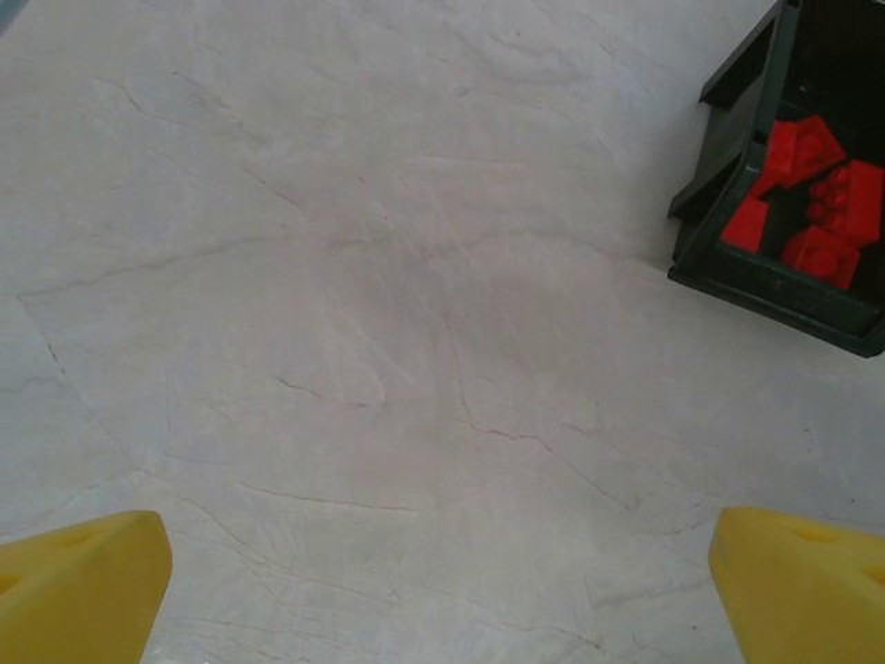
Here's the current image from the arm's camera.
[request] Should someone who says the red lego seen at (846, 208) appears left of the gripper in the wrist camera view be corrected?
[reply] yes
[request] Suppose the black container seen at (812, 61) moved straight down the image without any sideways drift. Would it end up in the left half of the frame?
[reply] no
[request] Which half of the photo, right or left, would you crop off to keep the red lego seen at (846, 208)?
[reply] left
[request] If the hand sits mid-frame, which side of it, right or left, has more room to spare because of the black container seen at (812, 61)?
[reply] left
